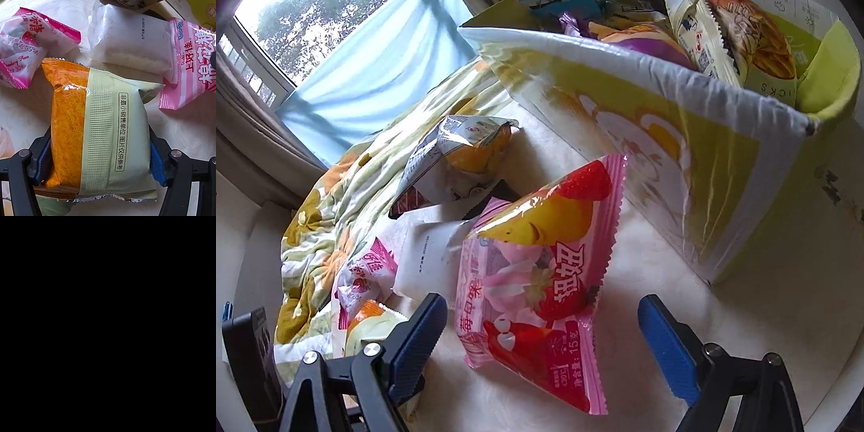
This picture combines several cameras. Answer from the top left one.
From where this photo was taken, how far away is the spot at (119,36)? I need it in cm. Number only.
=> 12.2
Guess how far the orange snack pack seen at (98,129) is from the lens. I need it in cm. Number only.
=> 7.6
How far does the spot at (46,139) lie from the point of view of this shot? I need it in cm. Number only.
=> 8.6
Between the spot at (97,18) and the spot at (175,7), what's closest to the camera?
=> spot at (97,18)
